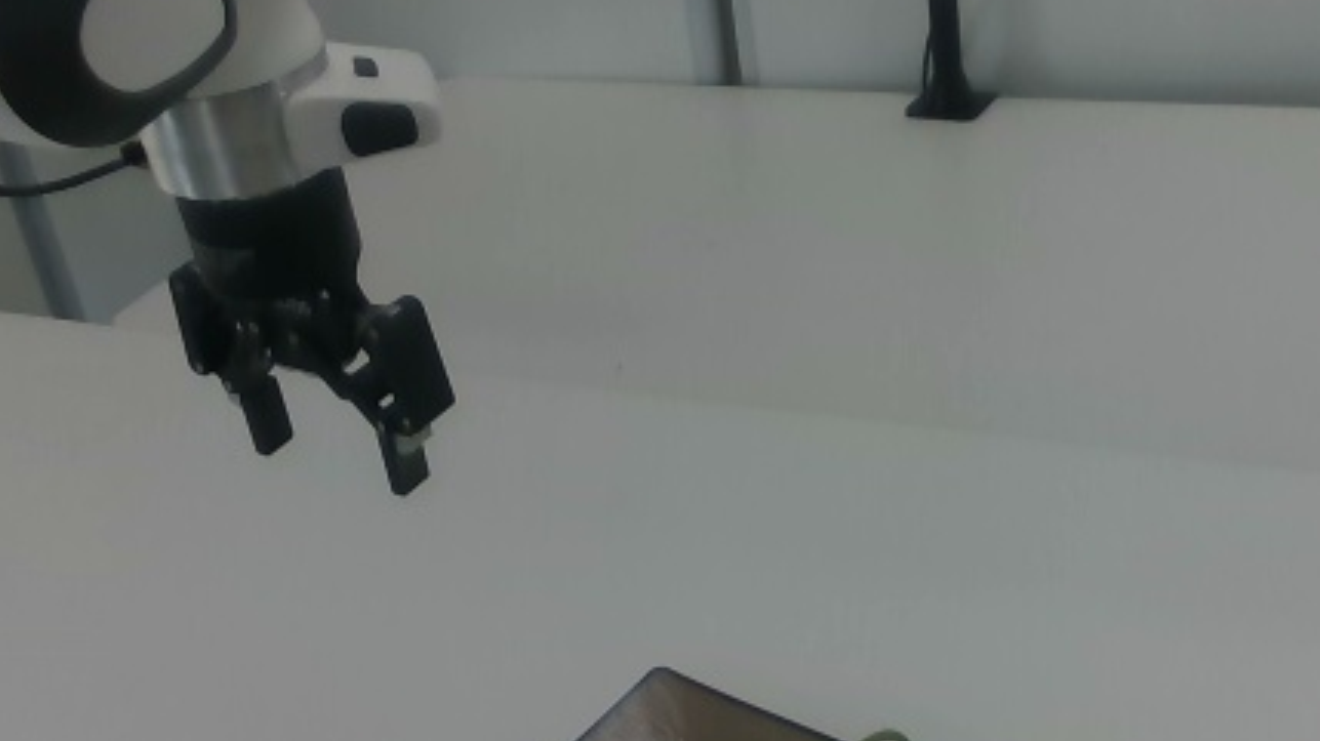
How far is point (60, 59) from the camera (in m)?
0.683
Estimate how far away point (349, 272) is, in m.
0.859
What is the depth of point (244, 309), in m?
0.891
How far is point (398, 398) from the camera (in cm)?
86.2
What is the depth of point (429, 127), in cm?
82.1
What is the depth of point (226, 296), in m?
0.848
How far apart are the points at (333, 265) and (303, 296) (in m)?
0.024
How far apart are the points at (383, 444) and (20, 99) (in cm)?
25.7
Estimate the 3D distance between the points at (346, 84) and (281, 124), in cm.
3.3
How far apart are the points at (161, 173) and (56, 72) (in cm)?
13.0
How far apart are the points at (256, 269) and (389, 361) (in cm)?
7.1
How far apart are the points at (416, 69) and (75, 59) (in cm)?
18.3
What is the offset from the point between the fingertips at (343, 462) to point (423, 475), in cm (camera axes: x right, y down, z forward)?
4.5, 0.6, -3.2
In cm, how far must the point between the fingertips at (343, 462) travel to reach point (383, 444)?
5.6
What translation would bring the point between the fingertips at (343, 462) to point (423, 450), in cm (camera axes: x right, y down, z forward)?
4.6, -0.5, -3.7
